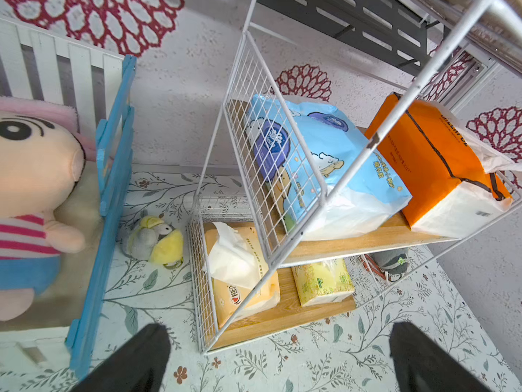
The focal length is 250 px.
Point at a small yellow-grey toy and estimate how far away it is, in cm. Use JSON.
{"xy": [152, 238], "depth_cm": 34.3}
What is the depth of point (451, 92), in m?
0.70
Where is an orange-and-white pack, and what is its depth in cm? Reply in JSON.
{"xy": [439, 160], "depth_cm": 24.6}
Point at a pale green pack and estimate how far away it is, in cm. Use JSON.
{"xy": [320, 283], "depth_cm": 41.5}
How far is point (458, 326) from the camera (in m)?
0.60
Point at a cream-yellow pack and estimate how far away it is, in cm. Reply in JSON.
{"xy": [240, 278], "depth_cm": 34.7}
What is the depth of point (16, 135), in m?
0.22
